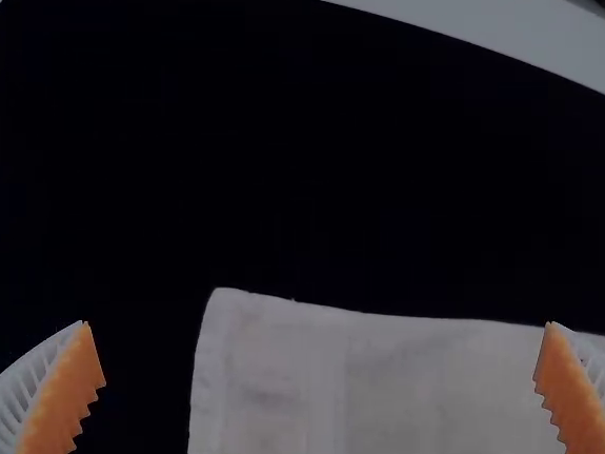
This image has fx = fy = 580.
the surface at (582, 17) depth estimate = 78 centimetres
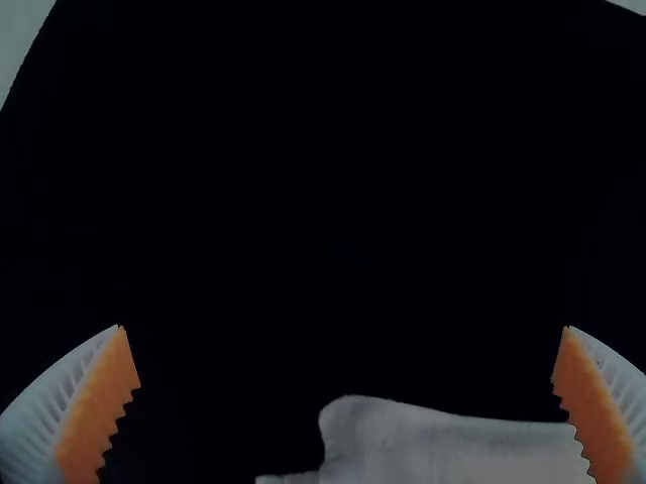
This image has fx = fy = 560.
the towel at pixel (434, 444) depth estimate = 34 centimetres
